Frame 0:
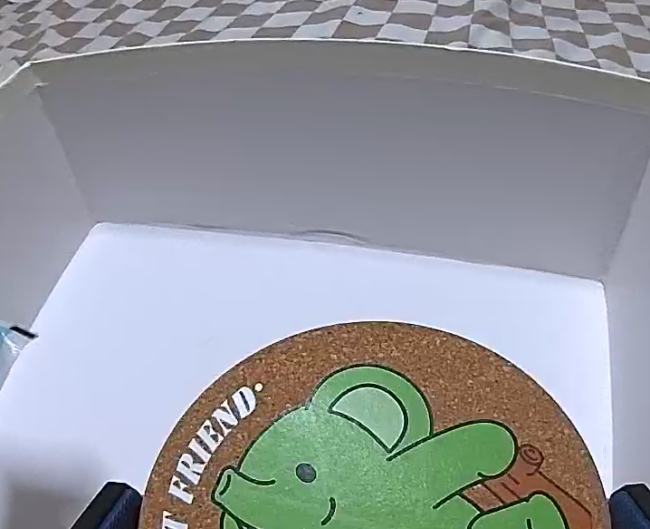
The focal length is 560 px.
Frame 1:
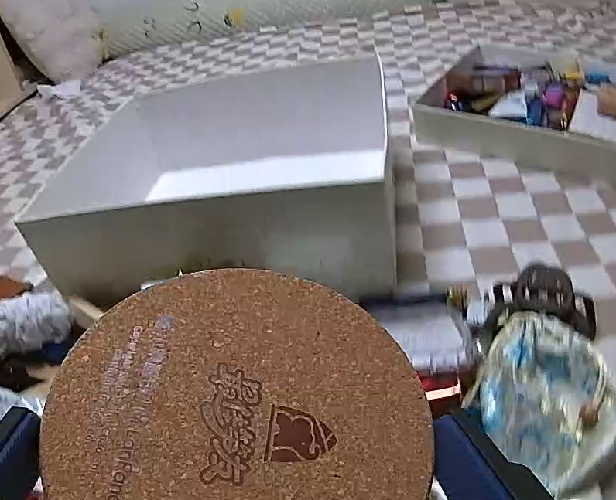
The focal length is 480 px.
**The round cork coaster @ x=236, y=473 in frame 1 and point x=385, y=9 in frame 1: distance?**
roughly 115.1 centimeters

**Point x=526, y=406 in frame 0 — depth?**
roughly 10.7 centimeters

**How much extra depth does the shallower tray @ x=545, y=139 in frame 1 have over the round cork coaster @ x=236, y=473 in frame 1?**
roughly 35.8 centimeters

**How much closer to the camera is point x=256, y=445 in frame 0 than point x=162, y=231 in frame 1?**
22.5 centimeters

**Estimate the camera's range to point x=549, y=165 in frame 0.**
roughly 22.3 centimeters

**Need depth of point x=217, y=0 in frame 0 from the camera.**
roughly 57.1 centimeters

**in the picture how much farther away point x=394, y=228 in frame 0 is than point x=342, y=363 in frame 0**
roughly 15.8 centimeters

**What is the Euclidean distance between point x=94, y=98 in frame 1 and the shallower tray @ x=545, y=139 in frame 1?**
roughly 87.9 centimeters

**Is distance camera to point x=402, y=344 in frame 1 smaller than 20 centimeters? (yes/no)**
no

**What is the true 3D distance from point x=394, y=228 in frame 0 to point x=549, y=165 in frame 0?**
roughly 8.3 centimeters

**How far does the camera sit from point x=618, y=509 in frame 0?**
roughly 9.3 centimeters

